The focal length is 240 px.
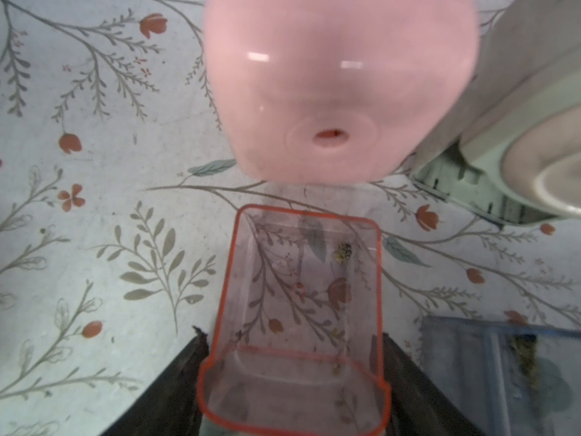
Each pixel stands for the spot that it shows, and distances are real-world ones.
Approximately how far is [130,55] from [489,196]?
19.9cm

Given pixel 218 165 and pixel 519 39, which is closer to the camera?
pixel 519 39

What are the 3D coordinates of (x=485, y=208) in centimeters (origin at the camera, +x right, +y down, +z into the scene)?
(9.4, -0.4, 11.8)

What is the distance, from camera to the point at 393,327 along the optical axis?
0.353 ft

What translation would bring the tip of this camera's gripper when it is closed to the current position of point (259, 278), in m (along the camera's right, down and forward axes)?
(-0.015, -0.024, 0.014)

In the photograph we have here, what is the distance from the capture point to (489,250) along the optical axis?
11.7 cm

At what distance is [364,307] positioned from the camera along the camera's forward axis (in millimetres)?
108

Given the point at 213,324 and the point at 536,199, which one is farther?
the point at 213,324

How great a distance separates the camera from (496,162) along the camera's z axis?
7.1 cm

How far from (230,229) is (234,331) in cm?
4.1

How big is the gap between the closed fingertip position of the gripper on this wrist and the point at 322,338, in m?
0.016

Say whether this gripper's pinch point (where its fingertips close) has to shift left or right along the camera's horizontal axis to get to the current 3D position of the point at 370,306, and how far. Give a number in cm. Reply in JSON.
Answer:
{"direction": "right", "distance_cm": 3.4}

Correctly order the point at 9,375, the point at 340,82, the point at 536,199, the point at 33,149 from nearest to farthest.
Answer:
1. the point at 340,82
2. the point at 536,199
3. the point at 9,375
4. the point at 33,149

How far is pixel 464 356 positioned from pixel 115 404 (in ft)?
0.470

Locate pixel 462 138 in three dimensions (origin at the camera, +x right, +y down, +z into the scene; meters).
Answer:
(0.057, -0.025, 0.080)

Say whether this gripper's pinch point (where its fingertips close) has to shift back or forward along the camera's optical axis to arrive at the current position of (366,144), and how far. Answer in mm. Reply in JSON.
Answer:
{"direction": "back", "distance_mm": 33}

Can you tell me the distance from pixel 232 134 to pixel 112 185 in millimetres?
87

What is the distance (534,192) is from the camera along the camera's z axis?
69 millimetres

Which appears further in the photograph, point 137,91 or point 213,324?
point 137,91

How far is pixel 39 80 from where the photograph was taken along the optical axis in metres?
0.127

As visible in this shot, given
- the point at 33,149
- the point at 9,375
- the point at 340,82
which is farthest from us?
the point at 33,149

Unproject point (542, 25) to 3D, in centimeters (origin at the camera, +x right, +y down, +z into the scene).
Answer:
(6.3, -4.5, 6.0)

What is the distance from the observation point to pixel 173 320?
0.344 feet

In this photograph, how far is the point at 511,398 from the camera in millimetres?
101

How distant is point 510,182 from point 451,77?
45 mm

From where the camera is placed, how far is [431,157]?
3.89 inches

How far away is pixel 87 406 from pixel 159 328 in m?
0.036
